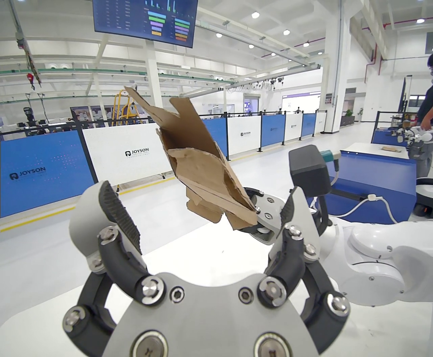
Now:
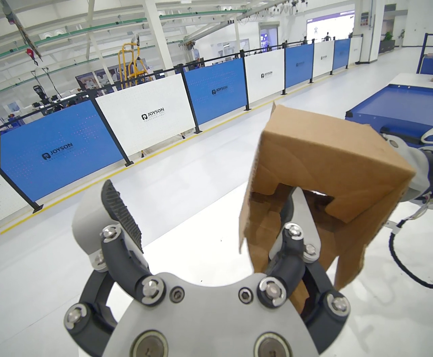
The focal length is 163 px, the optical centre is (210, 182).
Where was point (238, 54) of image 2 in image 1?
[223, 114]
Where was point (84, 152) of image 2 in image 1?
[56, 178]
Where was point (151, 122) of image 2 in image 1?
[133, 159]
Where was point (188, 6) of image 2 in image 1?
[186, 71]
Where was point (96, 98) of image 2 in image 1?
[84, 130]
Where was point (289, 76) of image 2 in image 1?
[264, 137]
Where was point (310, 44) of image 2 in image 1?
[283, 115]
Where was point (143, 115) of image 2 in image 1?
[127, 152]
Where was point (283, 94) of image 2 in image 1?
[259, 151]
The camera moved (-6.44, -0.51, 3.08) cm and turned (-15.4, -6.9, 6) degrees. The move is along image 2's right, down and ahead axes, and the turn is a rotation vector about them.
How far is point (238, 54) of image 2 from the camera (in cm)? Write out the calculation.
Same point in image 1: (223, 114)
Lens distortion: too large to triangulate
Depth ~ 302.9 cm
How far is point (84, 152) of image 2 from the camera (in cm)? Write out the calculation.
Same point in image 1: (56, 178)
Lens distortion: too large to triangulate
Depth ~ 214.5 cm
